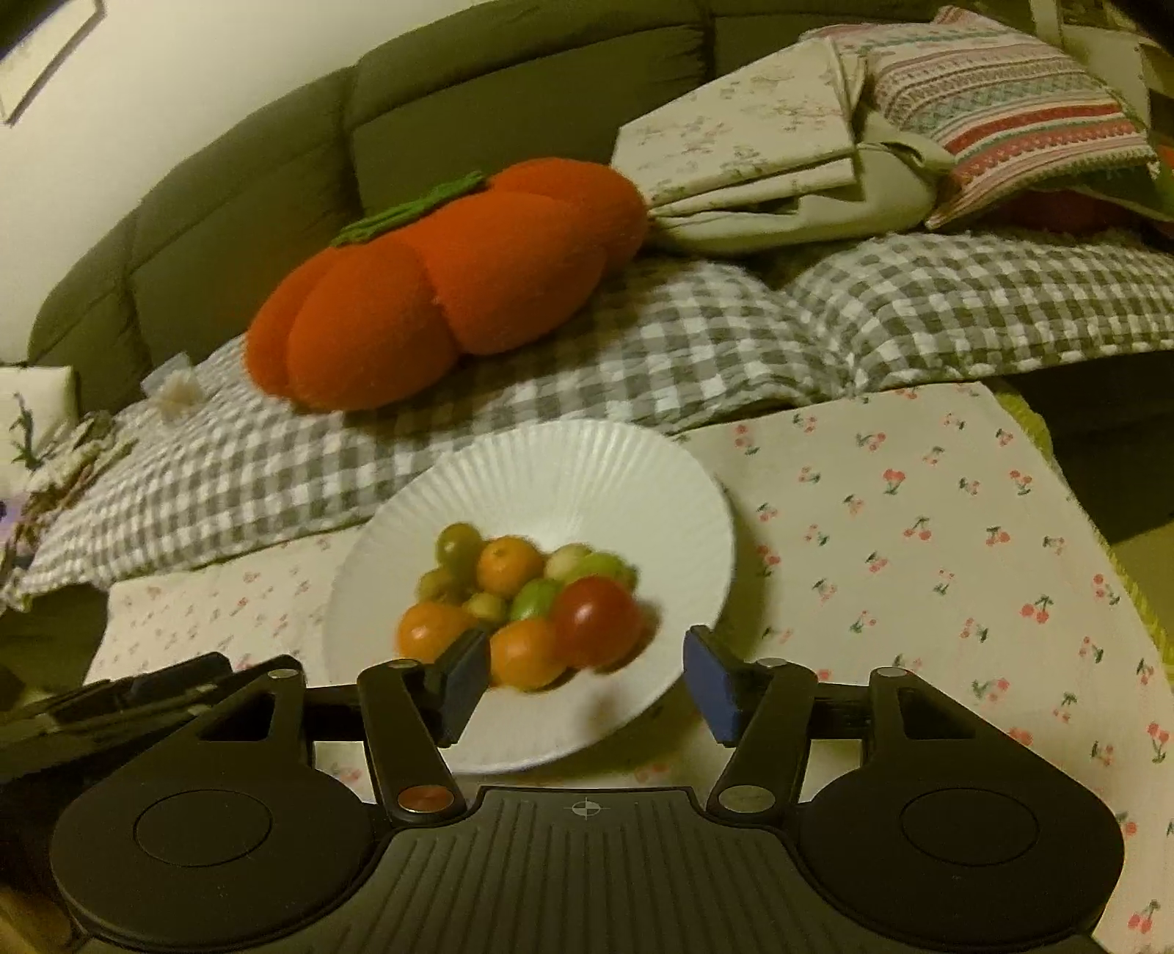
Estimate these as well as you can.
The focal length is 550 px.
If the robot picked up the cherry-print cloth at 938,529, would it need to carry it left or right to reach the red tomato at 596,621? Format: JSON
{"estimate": "left"}
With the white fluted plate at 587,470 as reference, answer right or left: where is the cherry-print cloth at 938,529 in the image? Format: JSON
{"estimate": "right"}
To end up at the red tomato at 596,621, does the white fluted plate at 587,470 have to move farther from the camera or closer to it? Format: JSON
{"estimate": "closer"}
